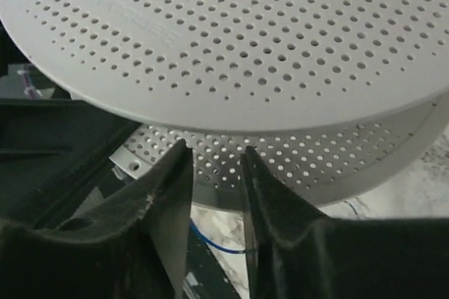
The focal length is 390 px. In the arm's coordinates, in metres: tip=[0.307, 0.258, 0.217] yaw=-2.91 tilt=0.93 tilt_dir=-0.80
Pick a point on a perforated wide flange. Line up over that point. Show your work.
Perforated wide flange: at (347, 24)
Spot straight below the gripper: (227, 149)
Offset right in the picture ≈ 0.054 m
Offset up in the picture ≈ 0.046 m
Picture right, in the arm's axes = (cos(yaw), sin(yaw)) = (cos(-2.91), sin(-2.91)) = (-0.973, -0.230)
Picture up, in the arm's axes = (-sin(yaw), cos(yaw)) = (0.230, -0.973)
Move = offset right * picture right + offset up * picture up = 0.054 * (-0.973, -0.230) + 0.046 * (0.230, -0.973) = (-0.042, -0.057) m
Target = tip + move = (0.307, 0.258) + (-0.042, -0.057) = (0.265, 0.201) m
Length of the move = sqrt((-0.042)^2 + (-0.057)^2) = 0.071 m
Lined up already (within 0.02 m)? 0.071 >= 0.02, so no
